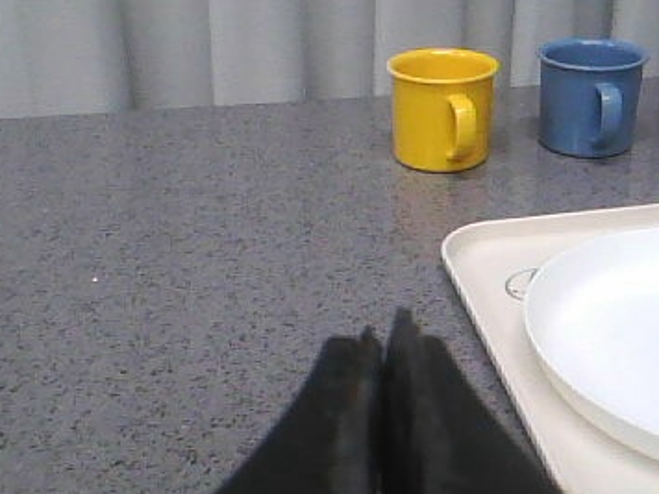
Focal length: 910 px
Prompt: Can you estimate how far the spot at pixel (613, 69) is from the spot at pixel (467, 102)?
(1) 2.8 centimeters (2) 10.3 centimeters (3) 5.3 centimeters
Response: 2

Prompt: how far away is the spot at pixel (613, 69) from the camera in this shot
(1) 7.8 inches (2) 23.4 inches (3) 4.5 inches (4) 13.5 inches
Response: 2

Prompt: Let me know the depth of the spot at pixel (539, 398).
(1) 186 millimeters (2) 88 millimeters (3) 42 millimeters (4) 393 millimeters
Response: 4

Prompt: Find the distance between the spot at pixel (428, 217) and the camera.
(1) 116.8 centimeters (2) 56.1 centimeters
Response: 2

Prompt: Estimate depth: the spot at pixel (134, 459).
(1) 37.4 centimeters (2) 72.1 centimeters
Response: 1

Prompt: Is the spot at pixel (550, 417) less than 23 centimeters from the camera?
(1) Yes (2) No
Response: 2

